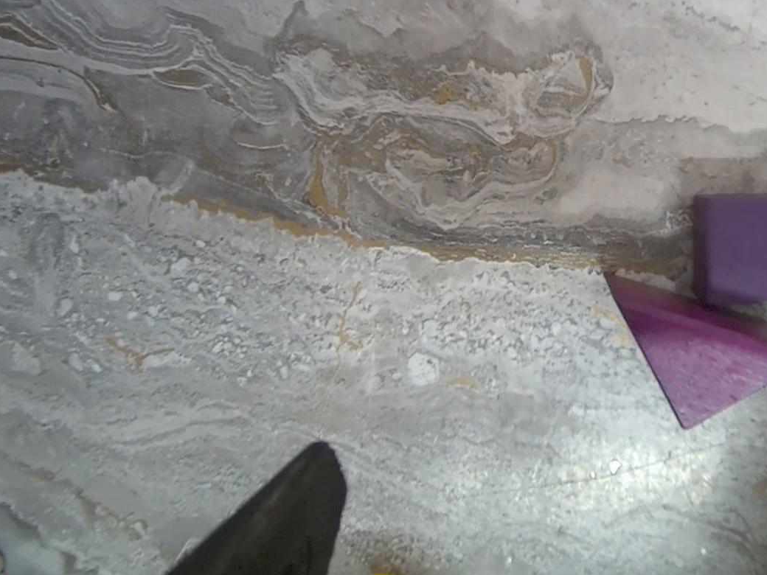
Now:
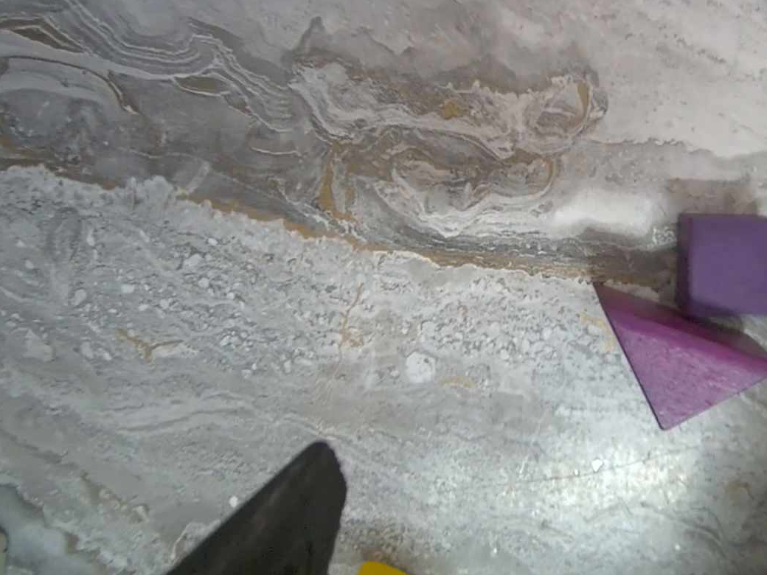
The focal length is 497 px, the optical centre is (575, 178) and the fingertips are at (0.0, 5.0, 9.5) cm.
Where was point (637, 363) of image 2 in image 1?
[654, 357]
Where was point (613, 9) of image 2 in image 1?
out of view
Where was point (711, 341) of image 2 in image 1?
[733, 331]
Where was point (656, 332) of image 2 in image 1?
[673, 324]
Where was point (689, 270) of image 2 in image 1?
[707, 255]
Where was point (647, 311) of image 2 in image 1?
[663, 301]
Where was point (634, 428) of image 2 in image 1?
[652, 426]
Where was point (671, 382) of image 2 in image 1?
[691, 376]
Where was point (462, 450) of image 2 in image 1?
[471, 455]
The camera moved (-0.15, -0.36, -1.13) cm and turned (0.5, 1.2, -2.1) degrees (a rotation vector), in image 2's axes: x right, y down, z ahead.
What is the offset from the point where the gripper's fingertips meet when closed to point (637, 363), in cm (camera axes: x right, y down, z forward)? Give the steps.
In image 1: (654, 357)
Lens distortion: small
With the camera's turn undone = (654, 357) rotated by (-0.5, -1.2, 2.1) degrees = (637, 364)
Shift in y = 364 − 363 = 1 px, too small to triangulate
Estimated depth ≈ 14.3 cm
Right of the camera ≈ 1.8 cm
Down from the camera ≈ 5.0 cm
From the fingertips = (right, down, depth) − fingertips = (1.8, 5.0, 14.3) − (0.0, 5.0, 9.5) = (1.8, 0.0, 4.8) cm
Between the fingers? no
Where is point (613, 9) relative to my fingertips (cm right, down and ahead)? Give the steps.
In image 1: out of view, so can't triangulate
Estimated depth ≈ 16.7 cm
Right of the camera ≈ 1.3 cm
Down from the camera ≈ -5.3 cm
From the fingertips = (right, down, depth) − fingertips = (1.3, -5.3, 16.7) − (0.0, 5.0, 9.5) = (1.3, -10.3, 7.2) cm
Between the fingers? no
